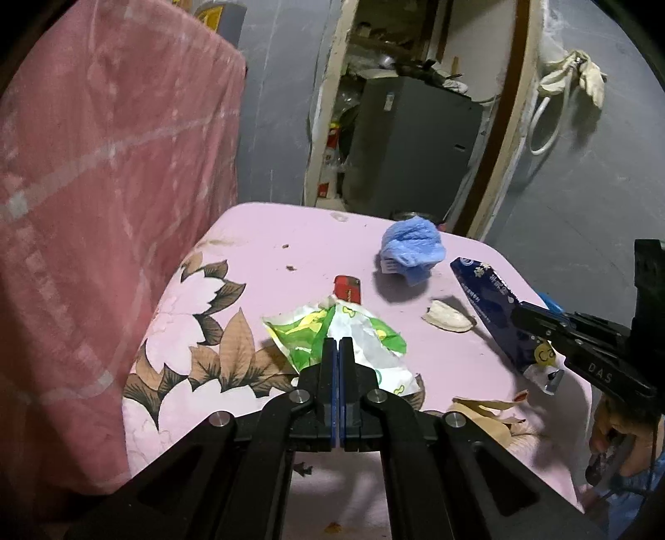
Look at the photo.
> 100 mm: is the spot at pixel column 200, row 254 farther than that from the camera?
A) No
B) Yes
B
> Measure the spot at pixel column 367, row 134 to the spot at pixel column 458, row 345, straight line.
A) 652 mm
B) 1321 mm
B
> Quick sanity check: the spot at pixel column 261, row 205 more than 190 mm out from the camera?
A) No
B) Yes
B
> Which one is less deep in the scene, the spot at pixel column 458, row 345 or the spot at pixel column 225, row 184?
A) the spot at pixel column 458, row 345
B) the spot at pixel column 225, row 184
A
